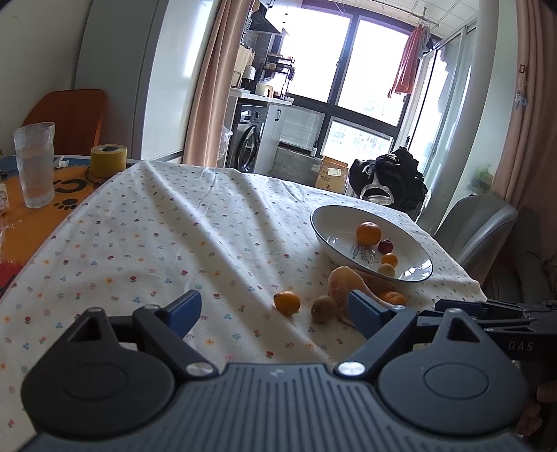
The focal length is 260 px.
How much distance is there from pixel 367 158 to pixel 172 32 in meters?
2.526

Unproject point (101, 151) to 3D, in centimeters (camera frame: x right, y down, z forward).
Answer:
(-34.8, -16.0, 41.3)

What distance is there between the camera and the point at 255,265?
0.314m

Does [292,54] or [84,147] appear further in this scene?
[292,54]

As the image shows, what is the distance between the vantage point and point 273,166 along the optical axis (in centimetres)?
298.2

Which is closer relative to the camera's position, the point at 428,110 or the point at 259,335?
the point at 259,335

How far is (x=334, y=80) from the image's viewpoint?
248.2 cm

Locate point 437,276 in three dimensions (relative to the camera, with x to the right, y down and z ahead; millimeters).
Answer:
(292, 80, 395)

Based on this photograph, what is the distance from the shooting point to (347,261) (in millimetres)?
306

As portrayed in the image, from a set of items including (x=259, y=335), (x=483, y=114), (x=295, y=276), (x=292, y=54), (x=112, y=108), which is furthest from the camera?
(x=292, y=54)

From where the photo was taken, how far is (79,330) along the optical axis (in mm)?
69

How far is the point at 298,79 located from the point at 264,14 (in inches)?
49.25

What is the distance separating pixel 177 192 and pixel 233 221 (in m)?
0.129

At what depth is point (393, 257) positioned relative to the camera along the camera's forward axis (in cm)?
36.2

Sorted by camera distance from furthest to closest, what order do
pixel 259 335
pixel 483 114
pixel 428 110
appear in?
pixel 428 110 > pixel 483 114 > pixel 259 335

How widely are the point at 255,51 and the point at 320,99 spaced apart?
3.095ft

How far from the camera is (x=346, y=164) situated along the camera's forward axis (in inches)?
103.13

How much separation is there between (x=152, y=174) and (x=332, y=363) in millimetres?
442

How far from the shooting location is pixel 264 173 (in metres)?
2.796

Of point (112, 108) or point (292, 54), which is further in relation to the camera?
point (292, 54)

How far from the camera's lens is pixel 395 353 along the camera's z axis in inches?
2.72

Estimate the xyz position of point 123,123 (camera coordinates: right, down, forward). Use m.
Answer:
(-0.617, -0.440, 0.850)

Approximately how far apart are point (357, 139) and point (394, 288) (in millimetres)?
2820
